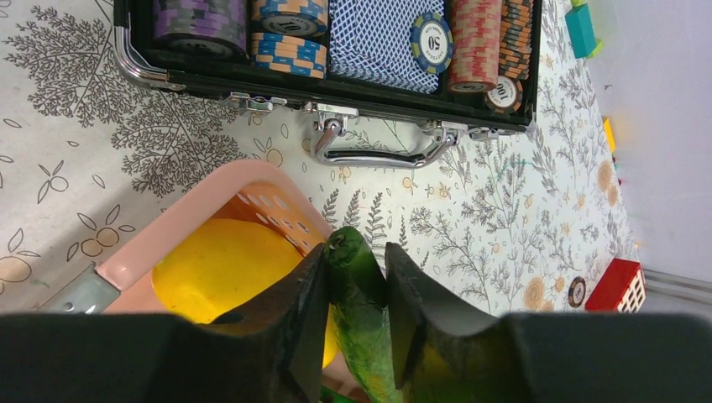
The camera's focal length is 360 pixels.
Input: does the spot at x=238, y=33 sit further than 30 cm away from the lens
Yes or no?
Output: no
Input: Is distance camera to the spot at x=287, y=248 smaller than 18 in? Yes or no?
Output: yes
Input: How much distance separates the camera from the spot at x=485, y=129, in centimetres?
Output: 27.3 cm
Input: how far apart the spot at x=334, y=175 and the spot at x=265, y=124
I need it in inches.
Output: 2.2 in
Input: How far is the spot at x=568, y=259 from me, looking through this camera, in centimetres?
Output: 44.2 cm
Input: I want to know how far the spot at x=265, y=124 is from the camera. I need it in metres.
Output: 0.217 m
